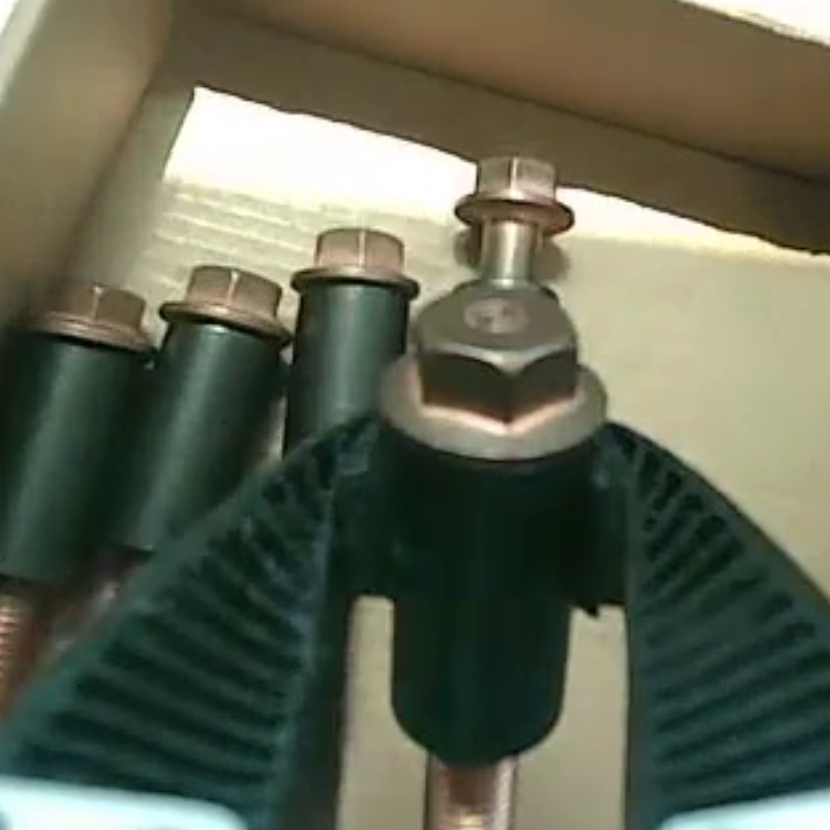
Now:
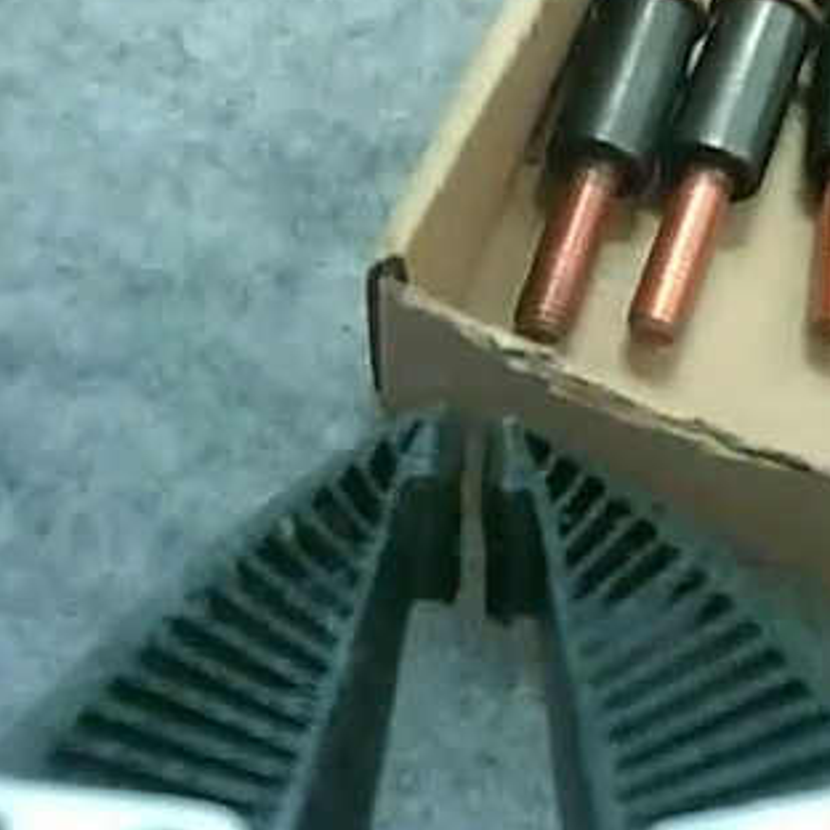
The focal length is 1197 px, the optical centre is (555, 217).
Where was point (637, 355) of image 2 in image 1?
hidden
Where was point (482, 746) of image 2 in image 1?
out of view
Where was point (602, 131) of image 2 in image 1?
[2, 559]
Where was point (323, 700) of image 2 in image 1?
on the gripper
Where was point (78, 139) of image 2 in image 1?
out of view
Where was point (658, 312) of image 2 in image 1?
hidden
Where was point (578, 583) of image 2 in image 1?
on the gripper
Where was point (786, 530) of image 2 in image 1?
out of view
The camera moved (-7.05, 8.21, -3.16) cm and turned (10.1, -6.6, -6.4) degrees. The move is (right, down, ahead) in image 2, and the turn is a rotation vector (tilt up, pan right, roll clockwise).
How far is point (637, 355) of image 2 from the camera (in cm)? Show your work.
Same point in image 1: hidden, so can't triangulate
Estimated depth ~ 19.4 cm
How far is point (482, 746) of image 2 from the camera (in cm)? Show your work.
Same point in image 1: out of view, so can't triangulate
Estimated depth ~ 16.5 cm
